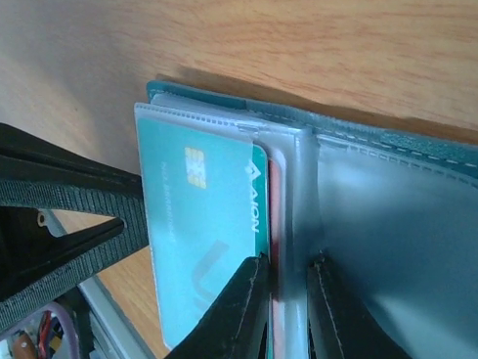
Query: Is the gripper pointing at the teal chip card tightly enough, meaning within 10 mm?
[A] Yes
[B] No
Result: B
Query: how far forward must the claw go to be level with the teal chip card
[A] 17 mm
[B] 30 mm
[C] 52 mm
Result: A
